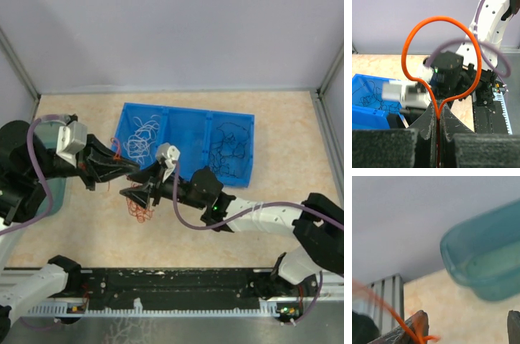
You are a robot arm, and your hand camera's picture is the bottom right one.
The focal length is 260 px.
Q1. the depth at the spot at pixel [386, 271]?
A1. 70.0 cm

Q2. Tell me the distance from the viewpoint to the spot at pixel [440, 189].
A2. 60.4 cm

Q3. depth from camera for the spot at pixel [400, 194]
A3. 60.2 cm

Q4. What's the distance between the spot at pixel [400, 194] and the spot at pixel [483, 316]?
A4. 33.0 cm

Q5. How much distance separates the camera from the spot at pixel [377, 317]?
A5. 59.1 cm

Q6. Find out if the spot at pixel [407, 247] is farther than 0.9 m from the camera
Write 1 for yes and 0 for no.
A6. 0

